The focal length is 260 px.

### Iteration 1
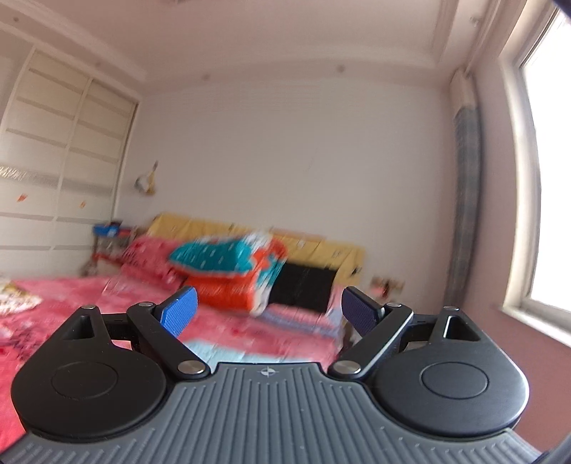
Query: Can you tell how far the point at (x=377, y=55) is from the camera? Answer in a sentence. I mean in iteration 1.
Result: The range from the camera to the point at (x=377, y=55) is 1.71 metres.

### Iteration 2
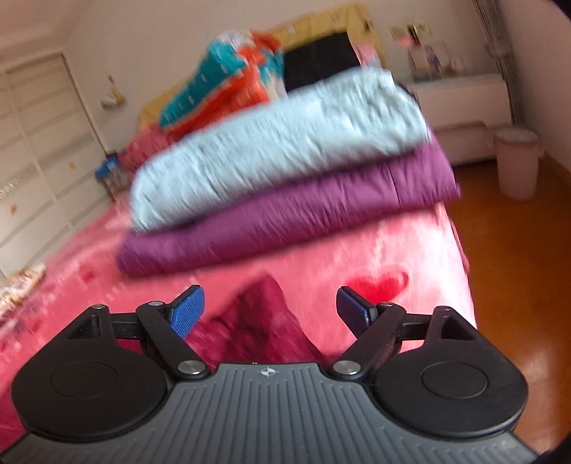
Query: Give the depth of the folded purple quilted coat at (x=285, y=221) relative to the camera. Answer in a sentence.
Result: The z-distance from the camera to the folded purple quilted coat at (x=285, y=221) is 0.30 metres.
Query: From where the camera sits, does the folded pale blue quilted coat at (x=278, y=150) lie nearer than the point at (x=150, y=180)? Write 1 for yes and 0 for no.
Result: 1
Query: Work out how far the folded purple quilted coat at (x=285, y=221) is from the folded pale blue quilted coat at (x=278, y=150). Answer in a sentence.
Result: The Euclidean distance from the folded purple quilted coat at (x=285, y=221) to the folded pale blue quilted coat at (x=278, y=150) measures 0.08 metres.
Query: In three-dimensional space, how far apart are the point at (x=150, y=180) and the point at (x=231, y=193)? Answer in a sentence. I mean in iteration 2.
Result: Going straight from the point at (x=150, y=180) to the point at (x=231, y=193) covers 0.14 metres.

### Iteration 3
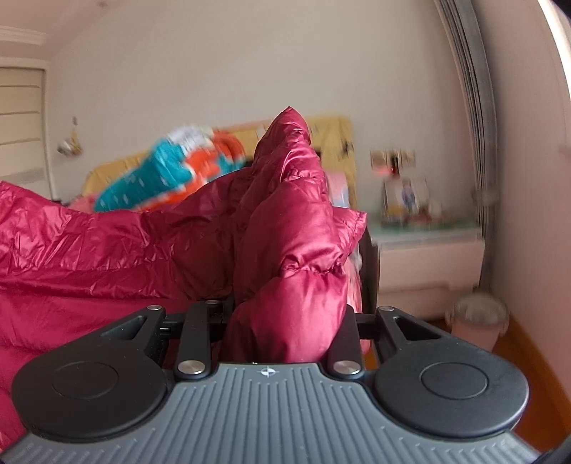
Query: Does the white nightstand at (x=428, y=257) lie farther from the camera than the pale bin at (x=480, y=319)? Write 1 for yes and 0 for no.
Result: 1
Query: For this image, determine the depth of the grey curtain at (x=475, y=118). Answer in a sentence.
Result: The range from the camera to the grey curtain at (x=475, y=118) is 0.84 metres.
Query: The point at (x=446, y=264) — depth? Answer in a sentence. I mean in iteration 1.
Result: The estimated depth of the point at (x=446, y=264) from the camera is 1.69 metres.
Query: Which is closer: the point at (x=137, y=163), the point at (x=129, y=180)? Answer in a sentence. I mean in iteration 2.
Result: Looking at the point at (x=137, y=163) and the point at (x=129, y=180), the camera sits closer to the point at (x=137, y=163).
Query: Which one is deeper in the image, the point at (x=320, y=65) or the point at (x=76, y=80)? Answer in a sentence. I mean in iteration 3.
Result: Of the point at (x=76, y=80) and the point at (x=320, y=65), the more remote from the camera is the point at (x=76, y=80).
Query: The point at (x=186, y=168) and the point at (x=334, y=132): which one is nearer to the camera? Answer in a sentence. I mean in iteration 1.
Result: Between the point at (x=186, y=168) and the point at (x=334, y=132), the one more in the foreground is the point at (x=334, y=132).
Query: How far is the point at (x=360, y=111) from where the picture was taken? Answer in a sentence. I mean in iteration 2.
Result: From where the picture was taken, the point at (x=360, y=111) is about 0.28 metres away.
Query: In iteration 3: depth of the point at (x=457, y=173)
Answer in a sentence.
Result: The point at (x=457, y=173) is at a depth of 1.10 metres.
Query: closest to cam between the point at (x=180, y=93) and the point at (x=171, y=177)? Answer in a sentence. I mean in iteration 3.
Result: Of the point at (x=180, y=93) and the point at (x=171, y=177), the shallower in depth is the point at (x=171, y=177).
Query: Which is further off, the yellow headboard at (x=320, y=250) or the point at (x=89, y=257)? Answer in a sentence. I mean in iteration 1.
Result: Of the yellow headboard at (x=320, y=250) and the point at (x=89, y=257), the more remote from the camera is the point at (x=89, y=257).
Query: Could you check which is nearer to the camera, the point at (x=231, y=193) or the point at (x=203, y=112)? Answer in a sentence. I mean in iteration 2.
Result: Weighing the point at (x=231, y=193) against the point at (x=203, y=112) for camera distance, the nearer is the point at (x=231, y=193).
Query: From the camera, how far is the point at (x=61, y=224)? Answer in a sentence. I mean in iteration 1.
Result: The point at (x=61, y=224) appears at a camera distance of 2.24 metres.
